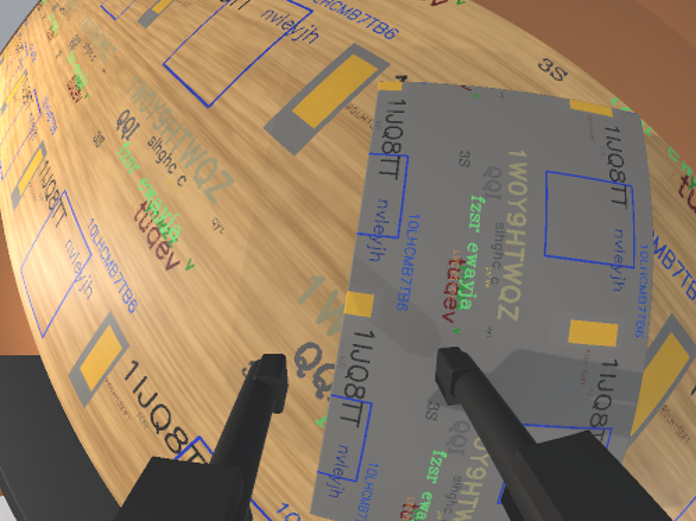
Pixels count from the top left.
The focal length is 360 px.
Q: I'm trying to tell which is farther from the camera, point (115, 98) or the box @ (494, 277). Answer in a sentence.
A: The farther one is point (115, 98).
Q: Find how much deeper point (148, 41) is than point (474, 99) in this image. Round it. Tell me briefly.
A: 15 centimetres behind.
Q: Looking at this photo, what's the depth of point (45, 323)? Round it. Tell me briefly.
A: Depth: 29 centimetres.
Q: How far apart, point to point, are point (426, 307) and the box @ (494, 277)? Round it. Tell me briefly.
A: Roughly 3 centimetres in a straight line.
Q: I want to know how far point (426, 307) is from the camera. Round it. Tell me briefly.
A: Looks like 16 centimetres.
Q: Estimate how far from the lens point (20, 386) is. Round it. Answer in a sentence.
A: It's roughly 88 centimetres from the lens.
